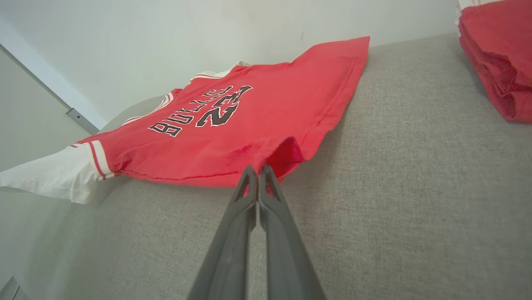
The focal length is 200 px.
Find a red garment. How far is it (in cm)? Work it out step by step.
Position in the image: (254, 117)
Edge pixels: (95, 162), (351, 98)
Span in pixels = √((351 - 95)² + (162 - 98)²) = 264 px
True span ≈ 33.8 cm
Depth = focal length × true span / span in pixels = 200 × 33.8 / 264 = 25.6 cm
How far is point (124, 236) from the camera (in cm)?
22.7
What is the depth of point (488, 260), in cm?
10.5
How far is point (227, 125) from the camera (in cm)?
27.0
